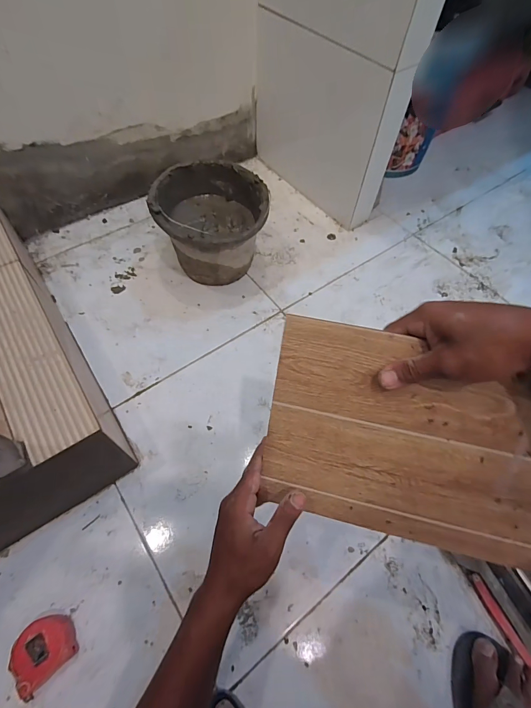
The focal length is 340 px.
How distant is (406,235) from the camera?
1.010m

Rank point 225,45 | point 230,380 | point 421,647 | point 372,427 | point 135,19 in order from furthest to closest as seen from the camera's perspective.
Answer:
point 225,45 → point 135,19 → point 230,380 → point 421,647 → point 372,427

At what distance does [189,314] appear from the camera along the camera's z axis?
32.41 inches

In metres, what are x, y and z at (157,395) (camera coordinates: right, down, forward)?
(-0.228, 0.088, 0.717)

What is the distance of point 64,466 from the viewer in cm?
47.8

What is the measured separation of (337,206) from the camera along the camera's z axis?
1024 mm

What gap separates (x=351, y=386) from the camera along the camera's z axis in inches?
13.65

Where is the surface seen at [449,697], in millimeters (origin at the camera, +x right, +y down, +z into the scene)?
(263, 491, 485)

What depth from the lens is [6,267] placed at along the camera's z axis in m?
0.627

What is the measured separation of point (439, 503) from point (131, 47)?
1.169m

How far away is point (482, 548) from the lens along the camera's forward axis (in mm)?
373

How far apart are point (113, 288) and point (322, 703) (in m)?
0.896

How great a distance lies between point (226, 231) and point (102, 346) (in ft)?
1.283

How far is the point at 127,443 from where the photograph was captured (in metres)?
0.655

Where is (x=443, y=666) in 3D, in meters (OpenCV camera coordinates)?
(0.263, 0.463, 0.503)

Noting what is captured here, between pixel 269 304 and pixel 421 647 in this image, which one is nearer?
pixel 421 647

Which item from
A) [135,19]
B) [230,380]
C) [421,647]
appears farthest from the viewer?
[135,19]

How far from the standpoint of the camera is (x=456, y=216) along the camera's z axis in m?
1.063

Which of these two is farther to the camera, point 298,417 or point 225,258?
point 225,258

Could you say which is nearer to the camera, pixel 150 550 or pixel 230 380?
pixel 150 550

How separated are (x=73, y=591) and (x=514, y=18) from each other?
91.40 inches

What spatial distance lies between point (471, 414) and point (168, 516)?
0.510 m

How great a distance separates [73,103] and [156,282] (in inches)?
18.01
